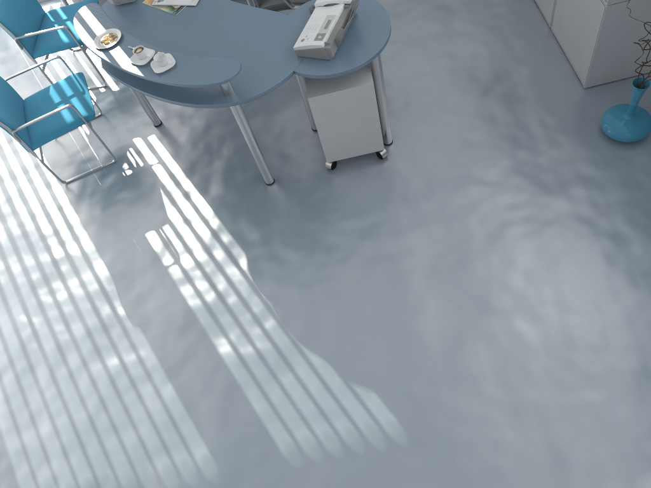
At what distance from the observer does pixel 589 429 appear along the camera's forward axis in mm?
2437

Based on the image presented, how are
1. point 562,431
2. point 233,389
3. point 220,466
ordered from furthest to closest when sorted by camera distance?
point 233,389
point 220,466
point 562,431

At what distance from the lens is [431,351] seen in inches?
108

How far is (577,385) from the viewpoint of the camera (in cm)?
254

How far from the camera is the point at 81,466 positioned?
280cm

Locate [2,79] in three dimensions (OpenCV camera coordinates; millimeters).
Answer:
(-2054, -1046, 3589)

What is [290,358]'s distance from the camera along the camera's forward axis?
287 centimetres

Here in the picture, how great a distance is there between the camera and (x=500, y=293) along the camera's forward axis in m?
2.83

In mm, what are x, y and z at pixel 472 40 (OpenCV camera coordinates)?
(984, -1362, 3768)

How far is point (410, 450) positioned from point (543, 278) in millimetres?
1075

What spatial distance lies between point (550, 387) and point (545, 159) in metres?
1.31

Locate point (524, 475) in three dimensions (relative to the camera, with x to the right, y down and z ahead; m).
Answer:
(0.85, 0.98, 2.40)

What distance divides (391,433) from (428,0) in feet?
9.95

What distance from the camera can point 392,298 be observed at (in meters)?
2.93

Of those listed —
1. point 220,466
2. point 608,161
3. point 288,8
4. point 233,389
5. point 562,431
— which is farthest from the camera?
point 288,8

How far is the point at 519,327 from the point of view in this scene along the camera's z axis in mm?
2723

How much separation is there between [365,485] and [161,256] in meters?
1.75

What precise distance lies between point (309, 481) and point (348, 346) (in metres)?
0.66

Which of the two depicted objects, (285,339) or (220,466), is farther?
(285,339)

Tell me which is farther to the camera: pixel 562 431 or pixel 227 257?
pixel 227 257

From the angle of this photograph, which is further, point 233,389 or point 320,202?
point 320,202

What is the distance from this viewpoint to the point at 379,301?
2.93m

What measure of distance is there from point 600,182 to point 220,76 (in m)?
2.07
